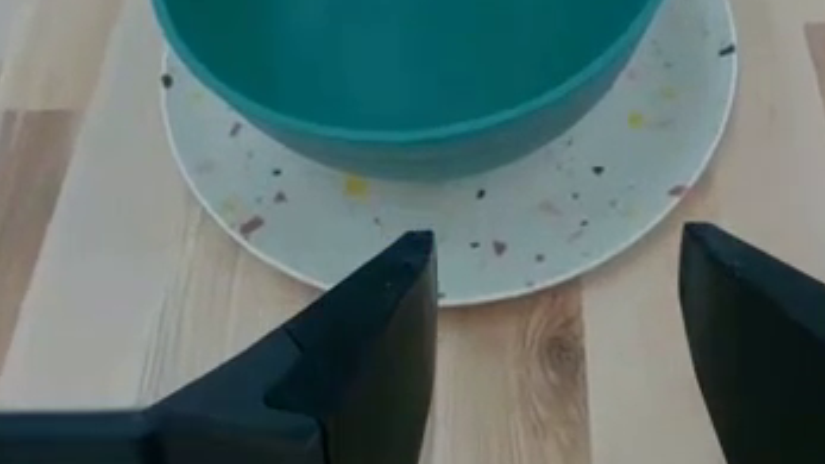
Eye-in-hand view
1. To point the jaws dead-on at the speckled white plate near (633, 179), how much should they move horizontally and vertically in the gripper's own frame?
right 37 mm, down 44 mm
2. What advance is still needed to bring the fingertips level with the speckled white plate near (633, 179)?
129 mm
